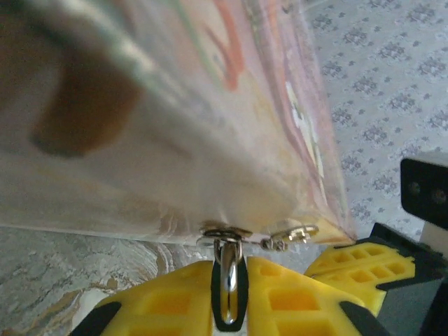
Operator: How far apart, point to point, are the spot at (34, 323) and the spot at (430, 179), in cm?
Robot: Approx. 19.6 centimeters.
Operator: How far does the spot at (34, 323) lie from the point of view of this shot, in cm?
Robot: Approx. 8.5 centimeters.
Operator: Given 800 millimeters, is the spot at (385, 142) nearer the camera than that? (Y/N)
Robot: Y.
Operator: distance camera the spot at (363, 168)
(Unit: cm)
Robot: Approx. 62.4 centimeters.
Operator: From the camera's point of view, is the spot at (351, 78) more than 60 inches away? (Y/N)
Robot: N.
